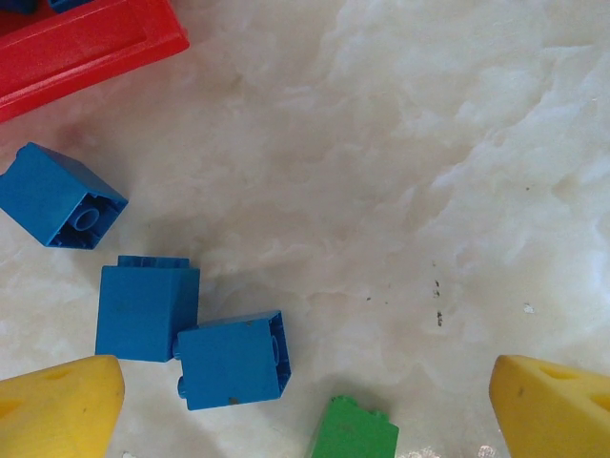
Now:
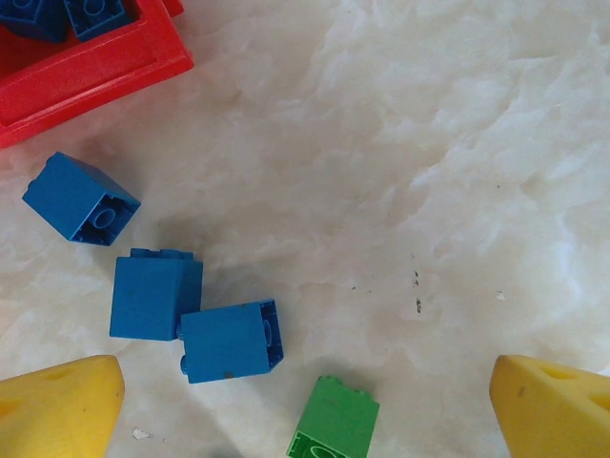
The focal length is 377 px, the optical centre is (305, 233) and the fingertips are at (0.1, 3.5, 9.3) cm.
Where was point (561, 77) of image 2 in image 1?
[598, 69]
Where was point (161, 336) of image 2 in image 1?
[155, 356]
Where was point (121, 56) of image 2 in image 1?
[104, 32]
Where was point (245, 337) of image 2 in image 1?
[252, 357]
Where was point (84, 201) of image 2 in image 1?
[62, 201]
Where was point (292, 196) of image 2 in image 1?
[300, 195]
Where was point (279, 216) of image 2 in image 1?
[286, 217]
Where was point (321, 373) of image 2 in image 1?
[333, 392]
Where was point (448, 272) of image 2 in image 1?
[472, 282]
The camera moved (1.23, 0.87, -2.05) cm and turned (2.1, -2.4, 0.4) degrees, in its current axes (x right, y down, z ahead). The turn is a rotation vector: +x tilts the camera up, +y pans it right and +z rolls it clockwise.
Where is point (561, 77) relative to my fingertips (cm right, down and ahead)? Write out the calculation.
In image 1: (598, 69)
Lens distortion: small
With the camera's turn undone = (598, 69) rotated by (-2.1, 2.4, -0.4) degrees = (618, 78)
Parallax in x = 618 − 561 = 57 px
Pixels from centre = 618 − 305 = 313 px
Depth = (focal length × move right − pixels from centre × move ahead) ÷ parallax = (377 × 1.23 − 313 × (-2.05)) ÷ 57 = (463.71 − (-641.65)) ÷ 57 = 1105.36 ÷ 57 = 19.4 cm
Right of the camera ≈ 13.4 cm
Down from the camera ≈ -8.2 cm
From the fingertips = (right, down, depth) − fingertips = (13.4, -8.2, 19.4) − (0.1, 3.5, 9.3) = (13.3, -11.7, 10.1) cm
Would the fingertips close on that exact spot? no
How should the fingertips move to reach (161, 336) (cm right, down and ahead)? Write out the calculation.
In image 1: (155, 356)
Lens distortion: small
With the camera's turn undone = (155, 356) rotated by (-2.1, 2.4, -0.4) degrees = (172, 370)
Parallax in y = 370 − 336 = 34 px
Pixels from centre = 370 − 233 = 137 px
Depth = (focal length × move down − pixels from centre × move ahead) ÷ parallax = (377 × 0.87 − 137 × (-2.05)) ÷ 34 = (327.99 − (-280.85)) ÷ 34 = 608.84 ÷ 34 = 17.9 cm
Right of the camera = (x − centre x) × depth ÷ focal length = (161 − 305) × 17.9 ÷ 377 = -6.8 cm
Down from the camera = (y − centre y) × depth ÷ focal length = (336 − 233) × 17.9 ÷ 377 = 4.9 cm
From the fingertips = (right, down, depth) − fingertips = (-6.8, 4.9, 17.9) − (0.1, 3.5, 9.3) = (-6.9, 1.4, 8.6) cm
Would the fingertips close on that exact spot? no
